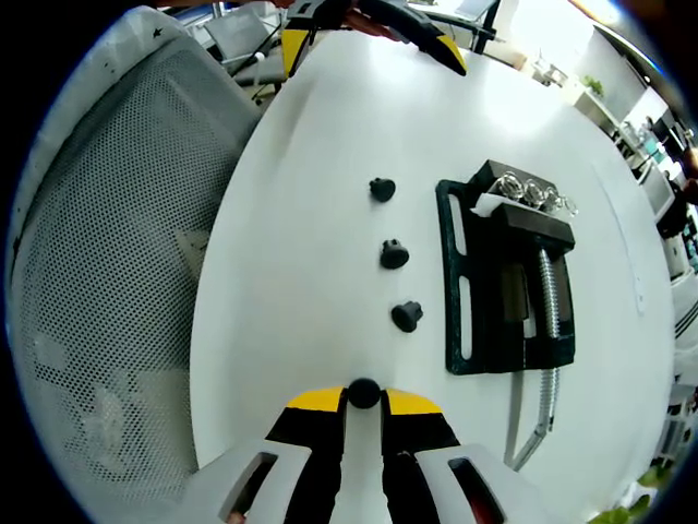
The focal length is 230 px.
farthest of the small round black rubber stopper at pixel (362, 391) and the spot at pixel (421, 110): The spot at pixel (421, 110).
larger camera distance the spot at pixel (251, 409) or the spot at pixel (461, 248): The spot at pixel (461, 248).
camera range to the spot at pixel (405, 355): 13.9 centimeters.
